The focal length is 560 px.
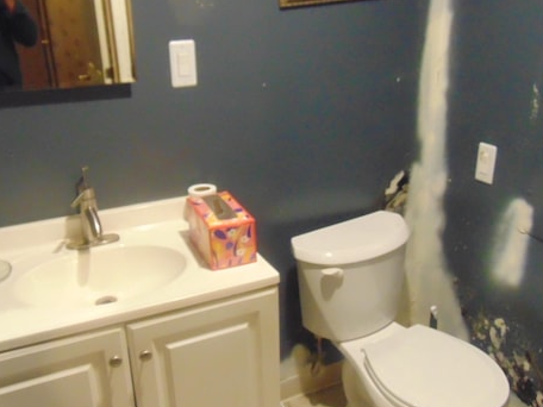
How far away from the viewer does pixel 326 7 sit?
1.70 m

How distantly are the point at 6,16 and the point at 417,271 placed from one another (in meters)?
1.59

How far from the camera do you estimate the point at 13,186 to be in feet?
4.84

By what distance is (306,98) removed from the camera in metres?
1.75

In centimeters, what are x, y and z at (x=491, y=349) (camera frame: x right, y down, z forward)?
(73, 48, 186)

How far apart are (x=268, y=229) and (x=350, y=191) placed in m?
0.33

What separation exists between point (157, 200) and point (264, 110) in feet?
1.39

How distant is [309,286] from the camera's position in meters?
1.74

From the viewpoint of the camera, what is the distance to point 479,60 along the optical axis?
5.63 ft

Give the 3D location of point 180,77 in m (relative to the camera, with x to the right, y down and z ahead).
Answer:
(-0.26, -0.35, 1.56)

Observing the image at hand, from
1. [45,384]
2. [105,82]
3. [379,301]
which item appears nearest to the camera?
[45,384]

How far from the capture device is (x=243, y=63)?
5.35 feet

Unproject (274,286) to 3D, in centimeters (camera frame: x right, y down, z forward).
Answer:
(1, 21, 140)

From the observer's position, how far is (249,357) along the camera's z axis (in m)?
1.45

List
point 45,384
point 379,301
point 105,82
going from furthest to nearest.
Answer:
1. point 379,301
2. point 105,82
3. point 45,384

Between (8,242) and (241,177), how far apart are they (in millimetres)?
686

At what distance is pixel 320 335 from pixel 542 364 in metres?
0.66

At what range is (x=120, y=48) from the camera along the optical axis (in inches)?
57.7

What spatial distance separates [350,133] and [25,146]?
1000 millimetres

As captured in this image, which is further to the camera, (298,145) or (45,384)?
(298,145)

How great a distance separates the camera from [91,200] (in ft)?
4.85

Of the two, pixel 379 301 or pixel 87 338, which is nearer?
pixel 87 338

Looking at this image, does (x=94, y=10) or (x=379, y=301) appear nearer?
(x=94, y=10)
